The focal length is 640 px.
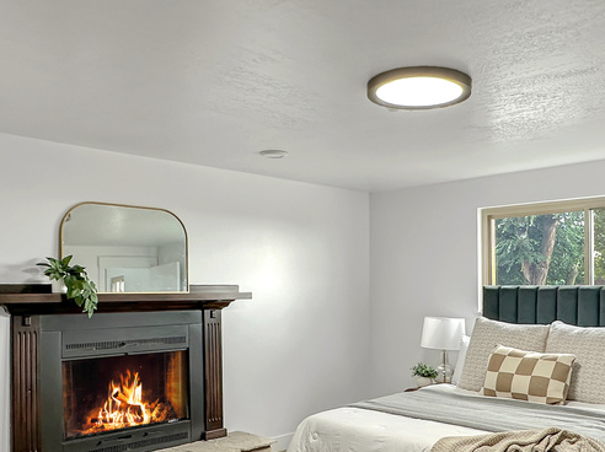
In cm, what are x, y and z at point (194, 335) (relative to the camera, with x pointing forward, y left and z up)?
(476, 80, -84)

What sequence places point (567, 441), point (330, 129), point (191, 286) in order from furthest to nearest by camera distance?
point (191, 286) → point (330, 129) → point (567, 441)

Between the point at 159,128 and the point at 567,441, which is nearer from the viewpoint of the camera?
the point at 567,441

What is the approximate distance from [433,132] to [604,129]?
101 cm

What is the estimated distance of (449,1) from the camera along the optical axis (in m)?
2.15

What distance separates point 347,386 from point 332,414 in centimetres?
245

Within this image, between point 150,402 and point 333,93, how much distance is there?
2.71 metres

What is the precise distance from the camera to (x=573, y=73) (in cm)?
281

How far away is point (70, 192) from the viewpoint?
4298 mm

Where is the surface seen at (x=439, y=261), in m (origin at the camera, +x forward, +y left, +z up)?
(5.62, -1.23, -0.32)

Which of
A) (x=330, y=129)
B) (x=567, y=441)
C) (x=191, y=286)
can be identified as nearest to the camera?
(x=567, y=441)

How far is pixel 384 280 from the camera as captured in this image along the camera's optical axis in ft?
20.0

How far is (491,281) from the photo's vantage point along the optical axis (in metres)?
5.35

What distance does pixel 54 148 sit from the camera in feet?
14.0

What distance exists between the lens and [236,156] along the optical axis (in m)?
4.64

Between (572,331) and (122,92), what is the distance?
3.10 m

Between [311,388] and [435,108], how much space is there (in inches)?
126

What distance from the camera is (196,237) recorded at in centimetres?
490

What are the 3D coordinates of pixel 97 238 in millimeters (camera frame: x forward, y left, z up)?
(4364, 1353, -106)

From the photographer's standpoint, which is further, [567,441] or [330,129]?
[330,129]

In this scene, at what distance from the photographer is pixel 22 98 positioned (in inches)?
130

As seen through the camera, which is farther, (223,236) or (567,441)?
(223,236)

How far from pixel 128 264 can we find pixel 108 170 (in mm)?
647
